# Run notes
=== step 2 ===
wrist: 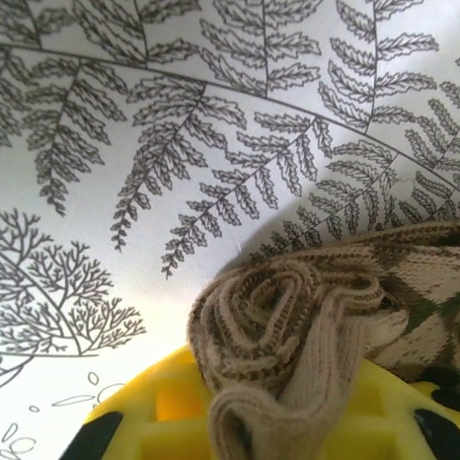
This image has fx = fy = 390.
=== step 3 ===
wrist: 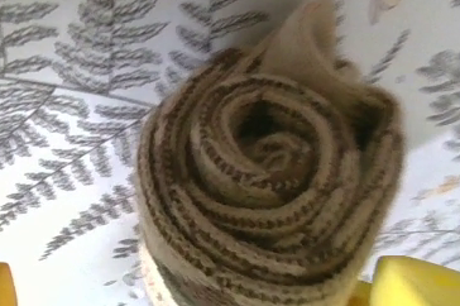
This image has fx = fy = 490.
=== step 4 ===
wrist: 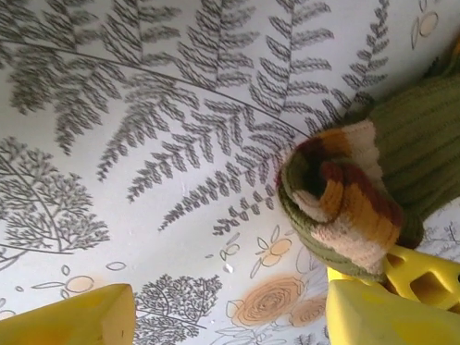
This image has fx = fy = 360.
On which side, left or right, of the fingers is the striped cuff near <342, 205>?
Confirmed: right.

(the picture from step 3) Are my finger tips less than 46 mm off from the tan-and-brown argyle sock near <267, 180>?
yes

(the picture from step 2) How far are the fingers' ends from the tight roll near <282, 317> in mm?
Approximately 23 mm.

